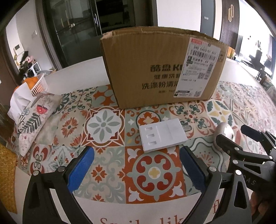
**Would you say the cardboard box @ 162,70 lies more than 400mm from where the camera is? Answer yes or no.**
no

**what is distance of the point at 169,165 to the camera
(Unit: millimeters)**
154mm.

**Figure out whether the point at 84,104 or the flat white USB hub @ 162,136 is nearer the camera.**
Pretty sure it's the flat white USB hub @ 162,136.

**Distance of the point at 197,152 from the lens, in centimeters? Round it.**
Looks like 16cm.

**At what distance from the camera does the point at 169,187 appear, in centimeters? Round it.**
That's 13cm.

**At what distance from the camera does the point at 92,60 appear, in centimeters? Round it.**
Looks like 47cm.

